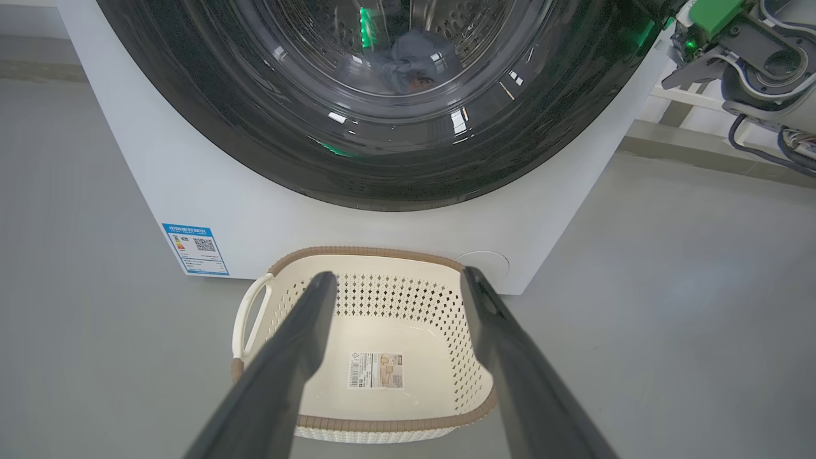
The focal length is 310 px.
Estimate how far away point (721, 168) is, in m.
1.193
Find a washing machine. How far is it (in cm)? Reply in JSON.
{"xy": [406, 125], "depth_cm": 33.9}
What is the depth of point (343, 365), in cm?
43.1
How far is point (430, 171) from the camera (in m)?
0.328
